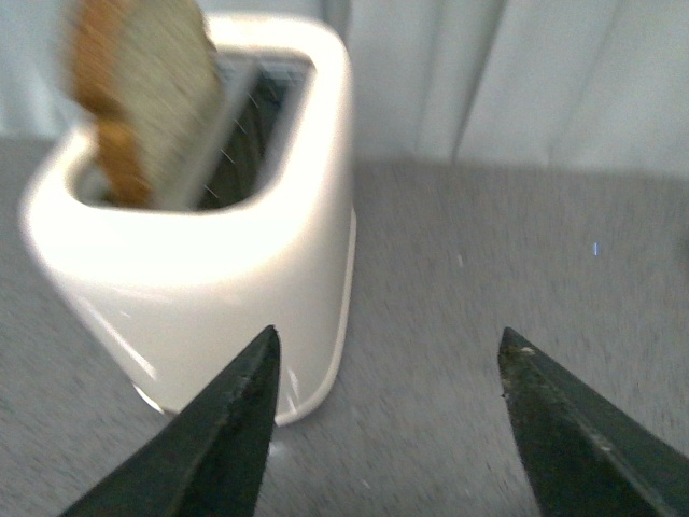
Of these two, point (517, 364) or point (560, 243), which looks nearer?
point (517, 364)

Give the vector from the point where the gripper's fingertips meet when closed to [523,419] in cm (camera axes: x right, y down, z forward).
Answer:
(2.8, 1.0, -1.4)

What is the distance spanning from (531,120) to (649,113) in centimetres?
11.0

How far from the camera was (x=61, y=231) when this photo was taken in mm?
168

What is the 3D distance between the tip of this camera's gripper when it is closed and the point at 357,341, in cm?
23.5

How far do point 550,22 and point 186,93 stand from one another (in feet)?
1.00

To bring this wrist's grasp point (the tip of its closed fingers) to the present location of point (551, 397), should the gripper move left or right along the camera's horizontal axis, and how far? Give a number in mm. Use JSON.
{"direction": "right", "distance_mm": 29}

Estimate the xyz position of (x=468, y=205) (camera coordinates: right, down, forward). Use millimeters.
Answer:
(132, -63, 454)

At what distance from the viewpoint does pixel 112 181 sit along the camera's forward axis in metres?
0.16

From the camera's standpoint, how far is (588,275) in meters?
0.39

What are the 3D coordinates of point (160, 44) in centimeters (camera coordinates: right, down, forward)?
(-7.1, -8.5, 16.4)

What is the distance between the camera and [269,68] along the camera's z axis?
0.850 ft

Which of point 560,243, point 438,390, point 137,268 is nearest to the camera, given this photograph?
point 137,268

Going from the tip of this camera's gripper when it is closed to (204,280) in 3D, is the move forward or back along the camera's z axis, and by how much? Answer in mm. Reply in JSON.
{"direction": "forward", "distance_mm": 62}

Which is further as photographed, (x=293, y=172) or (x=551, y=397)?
(x=293, y=172)

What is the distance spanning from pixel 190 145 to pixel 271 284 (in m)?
0.07

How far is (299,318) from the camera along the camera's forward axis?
19.1 cm

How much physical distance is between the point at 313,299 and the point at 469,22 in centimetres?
30.1

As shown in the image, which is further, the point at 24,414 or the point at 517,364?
the point at 24,414

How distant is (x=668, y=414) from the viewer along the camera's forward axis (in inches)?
11.87

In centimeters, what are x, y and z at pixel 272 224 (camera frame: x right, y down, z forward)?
(-2.9, -1.6, 17.3)

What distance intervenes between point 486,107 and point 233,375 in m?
0.39

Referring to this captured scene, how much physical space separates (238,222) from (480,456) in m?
0.22

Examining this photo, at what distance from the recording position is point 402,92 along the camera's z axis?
0.40m

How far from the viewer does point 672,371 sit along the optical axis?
12.82 inches

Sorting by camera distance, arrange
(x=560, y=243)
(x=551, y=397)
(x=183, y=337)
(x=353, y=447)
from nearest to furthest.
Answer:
(x=551, y=397) < (x=183, y=337) < (x=353, y=447) < (x=560, y=243)

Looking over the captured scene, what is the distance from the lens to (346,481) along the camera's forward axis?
264 mm
